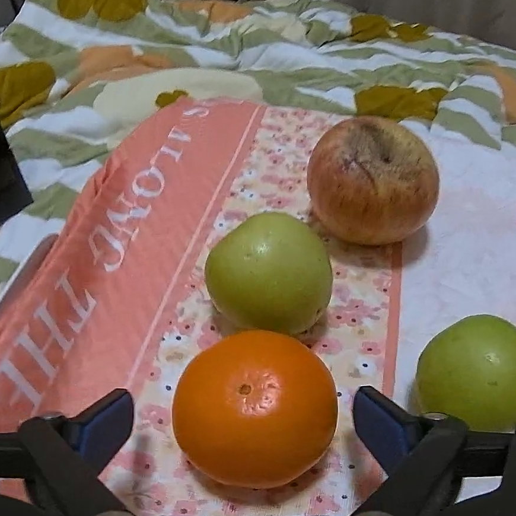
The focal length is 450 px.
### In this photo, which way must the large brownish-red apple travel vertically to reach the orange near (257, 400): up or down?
down

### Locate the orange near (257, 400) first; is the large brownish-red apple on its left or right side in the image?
right

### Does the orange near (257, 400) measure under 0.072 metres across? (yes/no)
Yes

